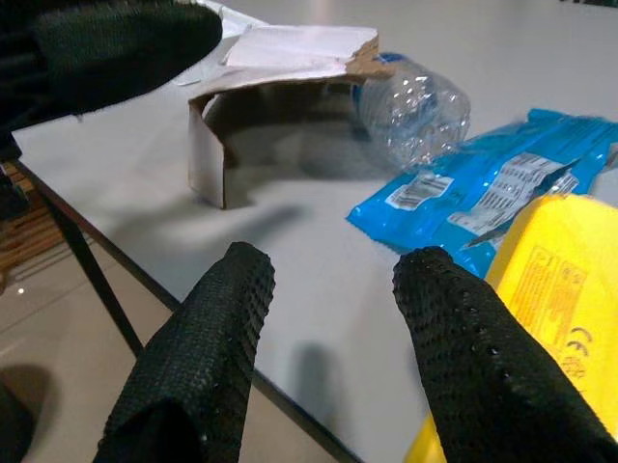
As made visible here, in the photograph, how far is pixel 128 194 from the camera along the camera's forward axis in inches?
8.35

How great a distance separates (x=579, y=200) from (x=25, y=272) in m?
1.24

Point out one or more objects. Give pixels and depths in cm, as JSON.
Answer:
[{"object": "yellow packet", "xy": [555, 290], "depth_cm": 11.5}, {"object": "box", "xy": [281, 57], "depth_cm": 25.8}, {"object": "blue wrapper", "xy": [483, 198], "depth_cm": 18.2}]

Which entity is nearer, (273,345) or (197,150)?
(273,345)

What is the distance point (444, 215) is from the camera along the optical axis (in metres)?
0.18

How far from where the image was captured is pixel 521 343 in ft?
0.20

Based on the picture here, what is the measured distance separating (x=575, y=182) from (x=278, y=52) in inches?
7.61

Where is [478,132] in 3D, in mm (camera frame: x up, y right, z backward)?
(63, 112, -256)

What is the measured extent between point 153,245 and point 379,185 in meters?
0.12

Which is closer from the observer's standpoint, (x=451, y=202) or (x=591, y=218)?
(x=591, y=218)

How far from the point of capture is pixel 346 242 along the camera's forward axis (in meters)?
0.18

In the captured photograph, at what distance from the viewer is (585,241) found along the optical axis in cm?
12.4

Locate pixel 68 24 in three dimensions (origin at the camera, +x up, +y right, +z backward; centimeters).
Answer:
(5.6, -6.5, -10.7)

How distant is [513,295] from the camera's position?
11.3 cm

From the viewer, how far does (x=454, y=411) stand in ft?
0.23

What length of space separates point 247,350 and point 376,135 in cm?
17.5

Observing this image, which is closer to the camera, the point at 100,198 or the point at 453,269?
the point at 453,269

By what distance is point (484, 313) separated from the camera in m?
0.07
